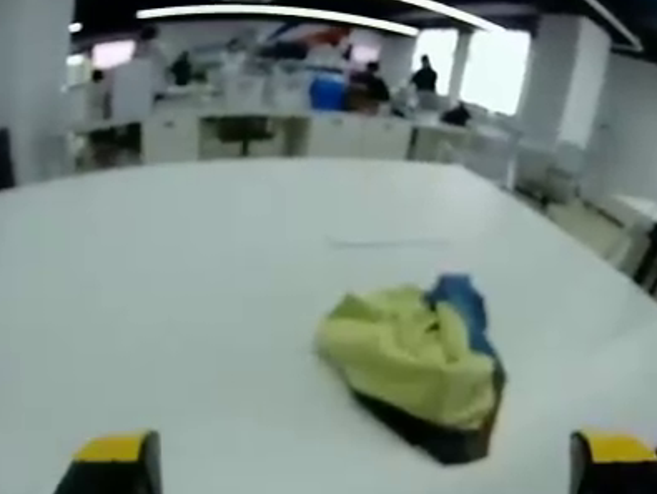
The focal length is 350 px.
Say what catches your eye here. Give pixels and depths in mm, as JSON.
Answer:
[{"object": "white table", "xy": [148, 298], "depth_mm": 465}, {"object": "crumpled garment", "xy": [419, 368], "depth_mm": 313}]

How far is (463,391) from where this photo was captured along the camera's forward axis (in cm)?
31.9

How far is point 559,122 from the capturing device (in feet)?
11.62

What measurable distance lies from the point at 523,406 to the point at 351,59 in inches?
219.04

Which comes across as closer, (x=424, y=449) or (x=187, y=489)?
(x=187, y=489)

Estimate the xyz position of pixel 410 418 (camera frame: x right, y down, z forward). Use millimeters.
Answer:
(82, 174, 325)

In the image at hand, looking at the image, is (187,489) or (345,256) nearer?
(187,489)

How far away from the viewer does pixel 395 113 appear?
2.79 metres

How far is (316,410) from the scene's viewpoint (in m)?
0.34

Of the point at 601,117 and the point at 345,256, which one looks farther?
the point at 601,117

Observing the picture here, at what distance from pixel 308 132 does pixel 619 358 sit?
2.35 meters

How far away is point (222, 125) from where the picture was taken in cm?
305.0

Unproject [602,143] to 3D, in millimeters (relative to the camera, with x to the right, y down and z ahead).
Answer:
(3991, -1692, 3943)

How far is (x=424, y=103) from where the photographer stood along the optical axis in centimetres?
420.3

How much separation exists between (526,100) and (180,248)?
4.94 m

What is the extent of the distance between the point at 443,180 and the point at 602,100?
16.303ft

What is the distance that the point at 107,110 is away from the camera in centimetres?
203.2

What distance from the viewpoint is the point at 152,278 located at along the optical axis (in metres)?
0.51
